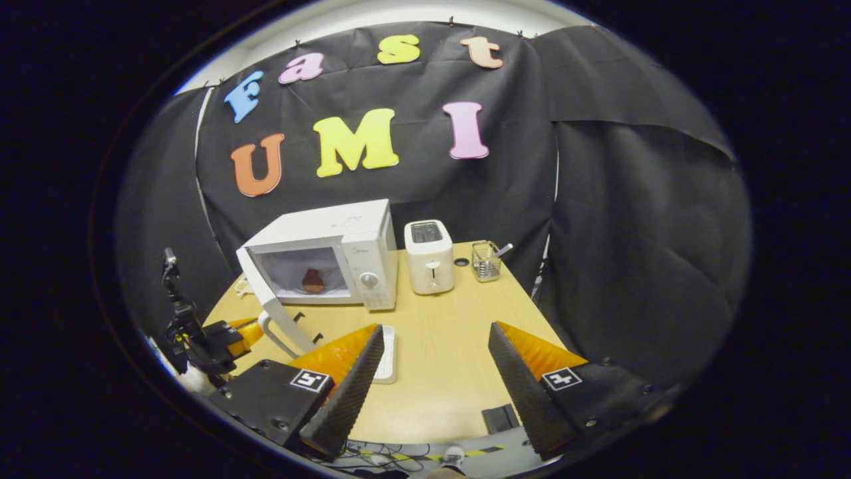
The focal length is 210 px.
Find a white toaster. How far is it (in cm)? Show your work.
Pixel: (429, 263)
Edge pixels: (408, 259), (452, 253)
Size in the image = √((452 − 408)² + (259 − 253)²) = 44 px
Real size ≈ 11.6 cm
Distance = focal length × real size / size in the image = 210 × 11.6 / 44 = 55.4 cm
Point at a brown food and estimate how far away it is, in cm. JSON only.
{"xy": [311, 283], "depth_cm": 57.3}
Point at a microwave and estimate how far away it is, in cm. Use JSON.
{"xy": [335, 240], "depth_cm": 44.7}
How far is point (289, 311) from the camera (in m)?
0.525
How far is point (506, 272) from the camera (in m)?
0.663
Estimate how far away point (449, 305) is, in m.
0.553
